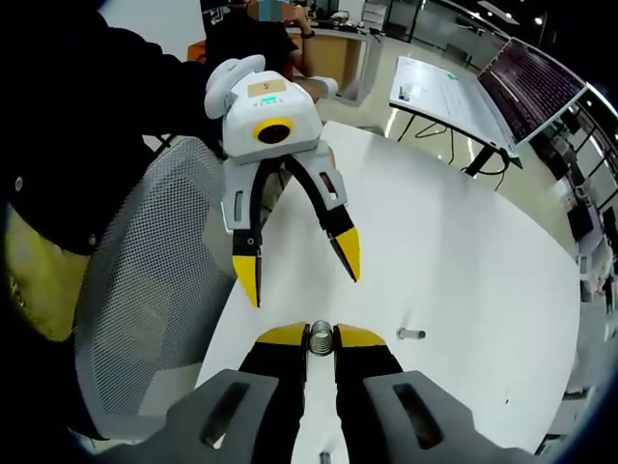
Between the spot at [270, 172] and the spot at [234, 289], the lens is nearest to the spot at [270, 172].
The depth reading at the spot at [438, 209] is 33.2 centimetres.
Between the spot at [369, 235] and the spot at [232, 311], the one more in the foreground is the spot at [232, 311].
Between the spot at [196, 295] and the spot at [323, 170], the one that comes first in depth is the spot at [323, 170].
